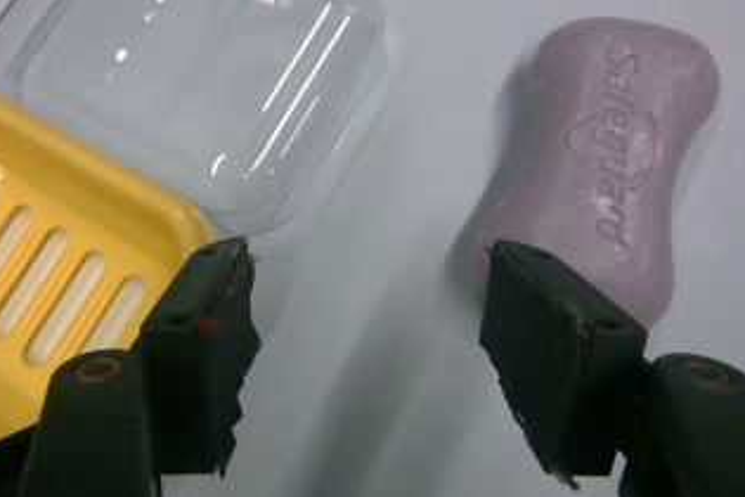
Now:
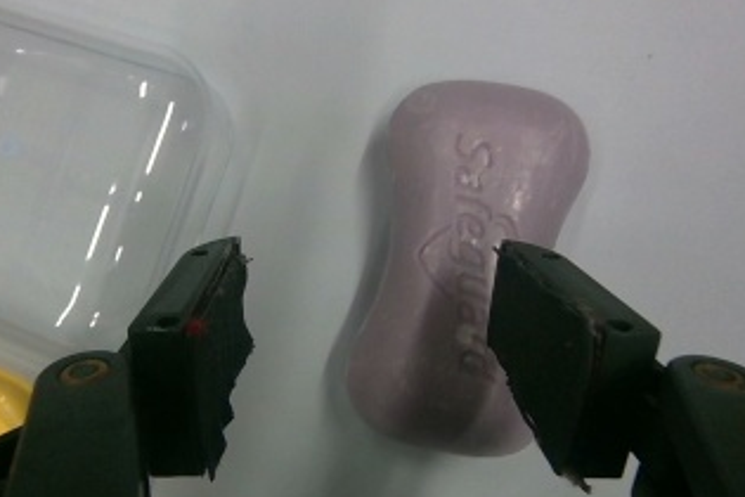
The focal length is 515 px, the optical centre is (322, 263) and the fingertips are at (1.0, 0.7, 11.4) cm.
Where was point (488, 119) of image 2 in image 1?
[638, 36]
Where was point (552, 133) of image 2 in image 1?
[693, 54]
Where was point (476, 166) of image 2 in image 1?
[624, 71]
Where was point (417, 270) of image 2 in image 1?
[561, 150]
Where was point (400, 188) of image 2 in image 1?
[548, 89]
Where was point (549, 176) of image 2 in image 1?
[690, 87]
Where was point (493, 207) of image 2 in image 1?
[636, 104]
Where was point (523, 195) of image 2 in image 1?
[665, 97]
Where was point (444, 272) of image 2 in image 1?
[588, 152]
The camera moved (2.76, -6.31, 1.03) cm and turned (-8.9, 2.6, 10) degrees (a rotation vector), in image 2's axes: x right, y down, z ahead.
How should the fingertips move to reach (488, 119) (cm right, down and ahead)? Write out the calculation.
Match in image 1: (638, 36)
Lens distortion: small
With the camera's turn undone = (638, 36) rotated by (8.9, -2.6, -10) degrees = (581, -115)
Disparity in y = -115 - 119 = -234 px
Pixels from centre = -115 - 263 = -378 px
Depth = (focal length * move down - pixels from centre * move ahead) / disparity = (515 * (-6.31) - (-378) * 1.03) / (-234) = (-3249.65 - (-389.34)) / (-234) = -2860.31 / (-234) = 12.2 cm
Right of the camera = (x - centre x) * depth / focal length = (488 - 322) * 12.2 / 515 = 3.9 cm
Down from the camera = (y - centre y) * depth / focal length = (119 - 263) * 12.2 / 515 = -3.4 cm
Offset = (right, down, depth) - fingertips = (3.9, -3.4, 12.2) - (1.0, 0.7, 11.4) = (2.9, -4.1, 0.8) cm
Between the fingers? no
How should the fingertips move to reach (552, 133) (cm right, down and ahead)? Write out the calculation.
Match in image 1: (693, 54)
Lens distortion: small
With the camera's turn undone = (693, 54) rotated by (8.9, -2.6, -10) degrees = (639, -103)
Disparity in y = -103 - 133 = -236 px
Pixels from centre = -103 - 263 = -366 px
Depth = (focal length * move down - pixels from centre * move ahead) / disparity = (515 * (-6.31) - (-366) * 1.03) / (-236) = (-3249.65 - (-376.98)) / (-236) = -2872.67 / (-236) = 12.2 cm
Right of the camera = (x - centre x) * depth / focal length = (552 - 322) * 12.2 / 515 = 5.4 cm
Down from the camera = (y - centre y) * depth / focal length = (133 - 263) * 12.2 / 515 = -3.1 cm
Offset = (right, down, depth) - fingertips = (5.4, -3.1, 12.2) - (1.0, 0.7, 11.4) = (4.4, -3.8, 0.8) cm
Between the fingers? no
